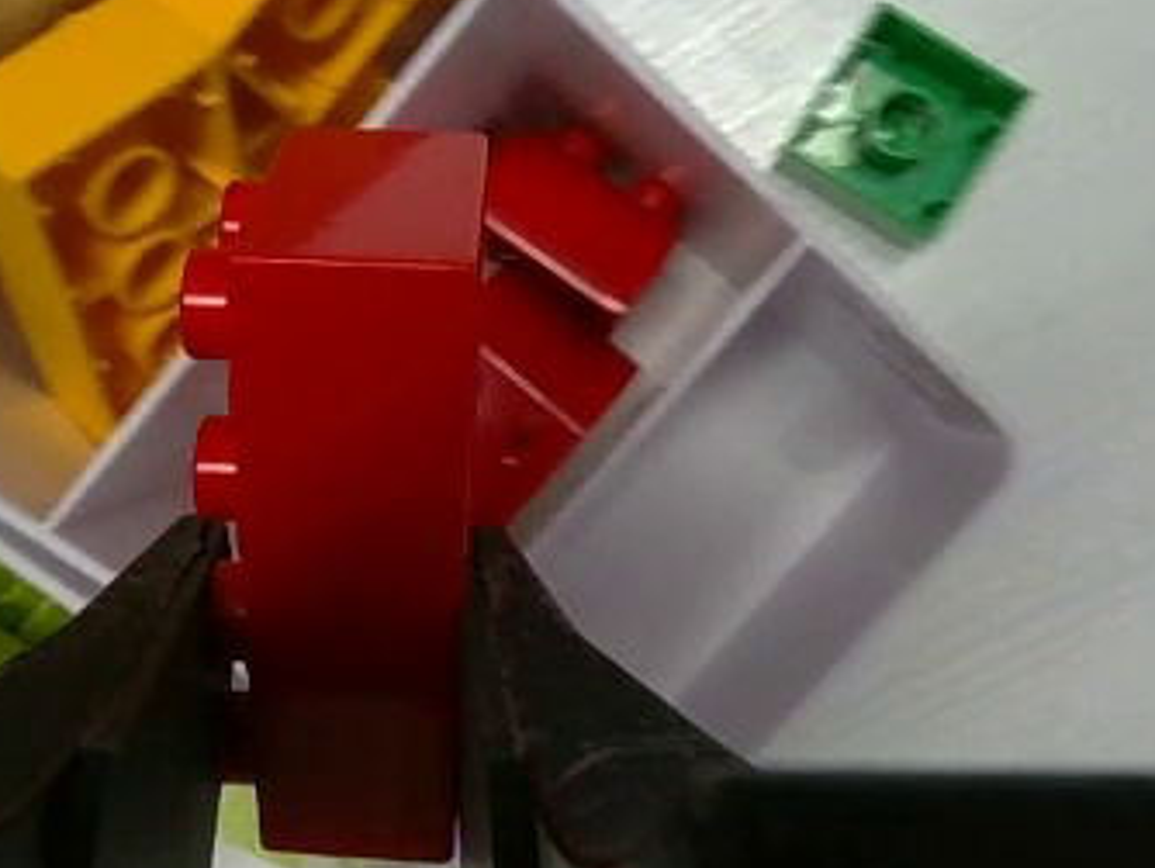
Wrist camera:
From the camera's view, which of the two is not the rightmost: the red lego at (337, 285) or the small green brick at (907, 119)? Return JSON.
Answer: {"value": "the red lego"}
Would the red lego at (337, 285) have to move leftward in the picture to reach its centre? Return JSON.
Answer: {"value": "no"}
If you ran np.fliplr on the photo, which side would the small green brick at (907, 119) appear on, left or right? Return JSON.
Answer: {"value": "left"}
